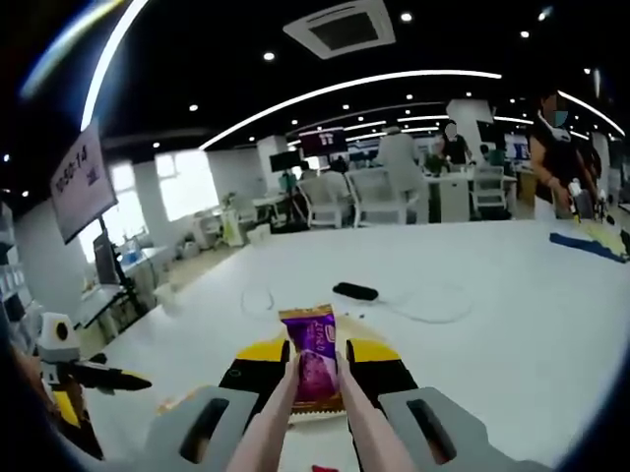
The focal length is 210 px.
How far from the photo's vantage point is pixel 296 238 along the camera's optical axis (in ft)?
3.333

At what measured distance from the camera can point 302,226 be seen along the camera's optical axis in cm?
341.5

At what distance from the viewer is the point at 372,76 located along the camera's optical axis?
2480 millimetres

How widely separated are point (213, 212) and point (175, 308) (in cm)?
413.3

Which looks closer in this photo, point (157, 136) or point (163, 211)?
point (157, 136)

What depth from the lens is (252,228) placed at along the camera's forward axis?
3710 mm

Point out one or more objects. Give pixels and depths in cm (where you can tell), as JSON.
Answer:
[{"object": "purple snack packet", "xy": [313, 366], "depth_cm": 9.0}, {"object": "black remote", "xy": [354, 292], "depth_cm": 46.3}, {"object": "thin cable", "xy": [424, 310]}]

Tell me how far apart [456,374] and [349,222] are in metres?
1.908

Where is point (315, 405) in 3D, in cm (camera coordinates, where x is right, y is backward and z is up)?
(-0.2, -7.9, -7.9)

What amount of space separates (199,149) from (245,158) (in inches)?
58.14

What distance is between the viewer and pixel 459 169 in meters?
2.712

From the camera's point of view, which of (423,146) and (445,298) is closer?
(445,298)

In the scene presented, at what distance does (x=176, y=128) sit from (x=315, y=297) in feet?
14.868

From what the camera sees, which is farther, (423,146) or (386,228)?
(423,146)

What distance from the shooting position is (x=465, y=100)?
10.548 feet

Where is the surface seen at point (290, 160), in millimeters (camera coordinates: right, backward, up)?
(-529, -3745, 1596)

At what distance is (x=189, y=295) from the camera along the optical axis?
0.642 metres

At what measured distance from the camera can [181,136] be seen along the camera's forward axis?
130.46 inches
